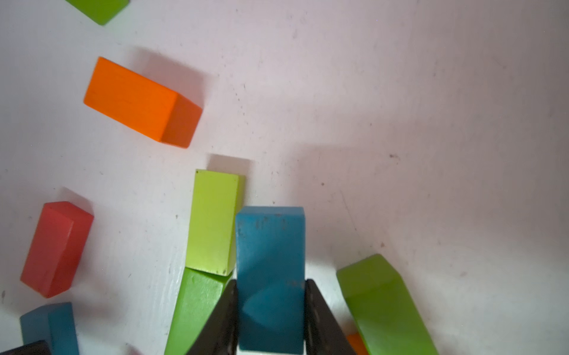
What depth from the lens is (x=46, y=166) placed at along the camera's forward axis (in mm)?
160

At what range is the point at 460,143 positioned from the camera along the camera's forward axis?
0.12m

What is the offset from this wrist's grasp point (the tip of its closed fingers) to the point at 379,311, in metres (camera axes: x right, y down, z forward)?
(0.050, 0.011, 0.002)

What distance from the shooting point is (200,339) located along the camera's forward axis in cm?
6.2

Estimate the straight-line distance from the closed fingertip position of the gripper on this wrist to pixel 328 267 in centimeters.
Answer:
4.8

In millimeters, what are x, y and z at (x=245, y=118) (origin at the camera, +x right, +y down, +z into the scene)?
(-20, -37, 134)

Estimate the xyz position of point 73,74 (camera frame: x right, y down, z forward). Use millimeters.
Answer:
(-158, -76, 156)

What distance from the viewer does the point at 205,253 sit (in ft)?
0.41

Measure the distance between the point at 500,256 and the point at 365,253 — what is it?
73 millimetres

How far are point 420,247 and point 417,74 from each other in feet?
0.32

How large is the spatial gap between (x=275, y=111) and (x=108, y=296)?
182mm

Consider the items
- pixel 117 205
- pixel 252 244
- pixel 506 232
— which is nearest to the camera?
pixel 252 244

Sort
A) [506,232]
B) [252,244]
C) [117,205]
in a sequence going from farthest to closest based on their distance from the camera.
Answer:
1. [117,205]
2. [506,232]
3. [252,244]

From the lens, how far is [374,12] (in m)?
0.12

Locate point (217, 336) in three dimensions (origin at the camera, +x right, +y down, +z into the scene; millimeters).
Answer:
(-18, 47, 62)

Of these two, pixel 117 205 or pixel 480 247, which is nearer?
pixel 480 247

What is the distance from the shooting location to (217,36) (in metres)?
0.14

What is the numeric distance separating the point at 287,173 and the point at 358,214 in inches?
2.02

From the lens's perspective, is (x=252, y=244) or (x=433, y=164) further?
(x=433, y=164)

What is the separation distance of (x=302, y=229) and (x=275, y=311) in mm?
34

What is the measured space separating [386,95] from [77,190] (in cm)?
23.3

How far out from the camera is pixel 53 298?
16.2 cm

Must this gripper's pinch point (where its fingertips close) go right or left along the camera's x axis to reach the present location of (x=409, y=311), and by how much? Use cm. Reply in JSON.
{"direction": "right", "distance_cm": 6.4}

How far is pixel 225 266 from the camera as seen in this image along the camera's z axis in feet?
0.41

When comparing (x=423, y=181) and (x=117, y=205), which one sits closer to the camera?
(x=423, y=181)

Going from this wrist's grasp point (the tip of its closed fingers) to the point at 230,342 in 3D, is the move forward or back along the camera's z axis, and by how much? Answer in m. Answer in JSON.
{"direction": "back", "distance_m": 0.021}

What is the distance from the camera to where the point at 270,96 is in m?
0.13
